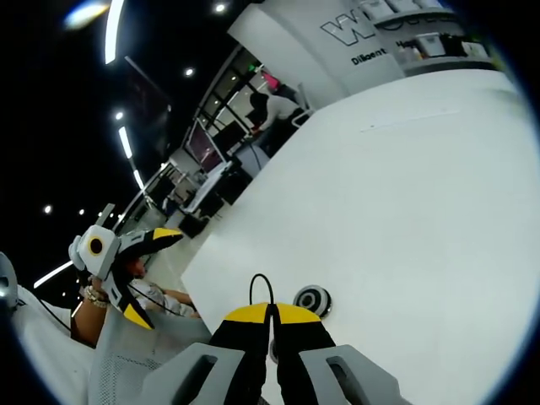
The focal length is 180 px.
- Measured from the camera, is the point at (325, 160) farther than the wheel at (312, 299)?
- Yep.
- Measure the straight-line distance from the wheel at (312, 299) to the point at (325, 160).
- 1.1 feet.
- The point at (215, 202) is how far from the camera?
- 11.7 feet.
